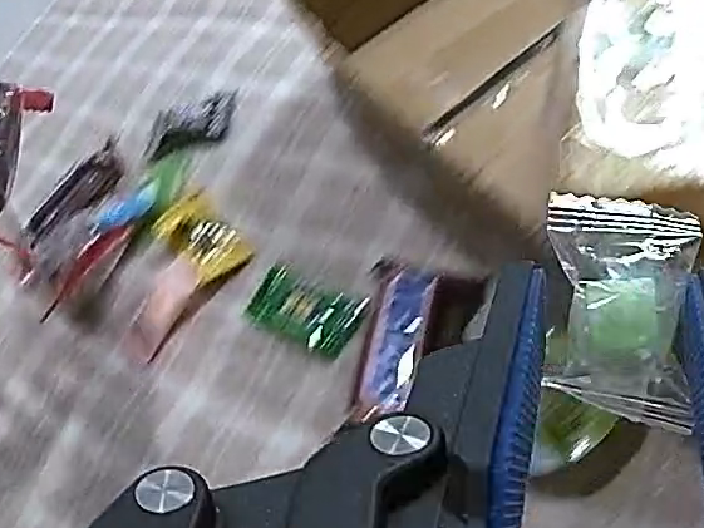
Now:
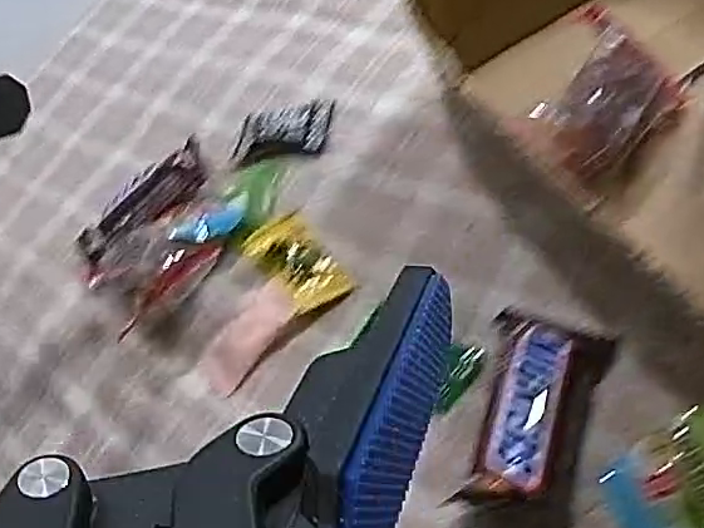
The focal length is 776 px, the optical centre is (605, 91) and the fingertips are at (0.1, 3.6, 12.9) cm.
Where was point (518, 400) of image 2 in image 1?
[389, 337]
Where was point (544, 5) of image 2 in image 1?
out of view
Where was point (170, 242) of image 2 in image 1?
[86, 228]
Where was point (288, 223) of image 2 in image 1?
[193, 203]
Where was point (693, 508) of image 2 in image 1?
[552, 429]
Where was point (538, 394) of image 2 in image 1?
[408, 330]
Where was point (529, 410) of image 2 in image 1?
[399, 345]
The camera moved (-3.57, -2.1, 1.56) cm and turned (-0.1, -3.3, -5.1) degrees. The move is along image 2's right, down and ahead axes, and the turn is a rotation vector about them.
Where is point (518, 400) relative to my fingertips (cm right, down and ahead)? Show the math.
Same point in image 1: (389, 337)
Lens distortion: too large to triangulate
Estimated depth: about 21.7 cm
Right of the camera: about -2.6 cm
Down from the camera: about 9.2 cm
From the fingertips = (right, down, depth) - fingertips = (-2.6, 9.2, 21.7) - (0.1, 3.6, 12.9) = (-2.7, 5.6, 8.8) cm
If I closed now, would that point be between the fingertips? no
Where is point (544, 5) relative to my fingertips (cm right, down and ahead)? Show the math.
Same point in image 1: out of view, so can't triangulate
Estimated depth: about 35.8 cm
Right of the camera = (x - centre x) * depth / focal length = (544 - 605) * 35.8 / 776 = -2.8 cm
Down from the camera = (y - centre y) * depth / focal length = (5 - 91) * 35.8 / 776 = -4.0 cm
From the fingertips = (right, down, depth) - fingertips = (-2.8, -4.0, 35.8) - (0.1, 3.6, 12.9) = (-2.9, -7.6, 22.9) cm
If I closed now, would that point be between the fingertips? no
